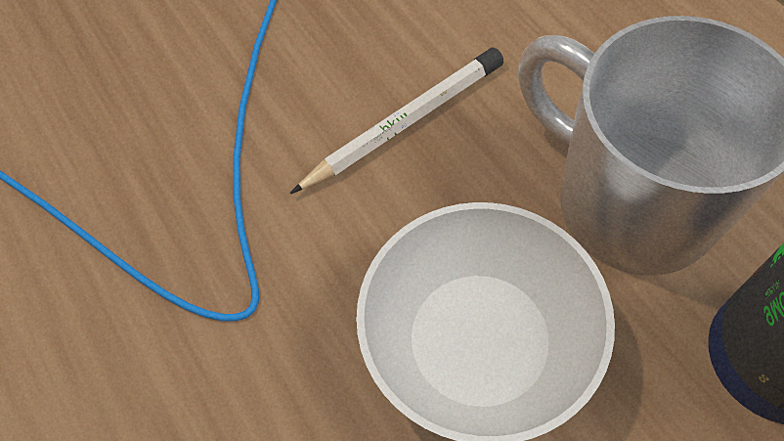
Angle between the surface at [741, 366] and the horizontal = 90°
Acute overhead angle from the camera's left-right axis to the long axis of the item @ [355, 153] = 38°
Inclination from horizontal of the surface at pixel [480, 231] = 60°
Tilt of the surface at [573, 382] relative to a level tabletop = 60°
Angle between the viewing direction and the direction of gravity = 28°
